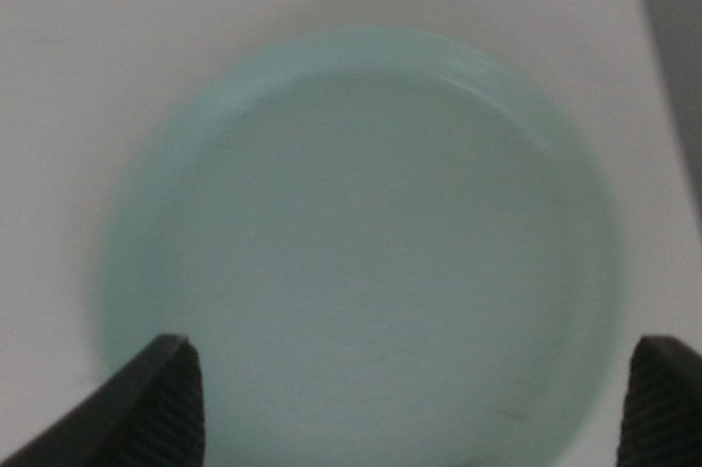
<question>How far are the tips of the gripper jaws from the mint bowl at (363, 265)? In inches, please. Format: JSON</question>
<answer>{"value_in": 7.8}</answer>
